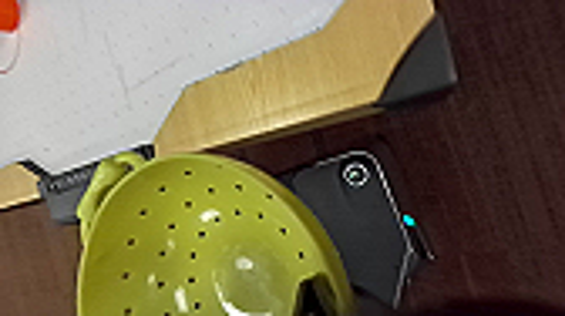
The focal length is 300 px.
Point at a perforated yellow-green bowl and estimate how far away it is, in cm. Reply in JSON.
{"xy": [206, 243], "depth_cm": 16.9}
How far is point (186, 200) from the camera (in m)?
0.162
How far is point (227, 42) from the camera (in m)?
0.309
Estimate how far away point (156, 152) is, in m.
0.362
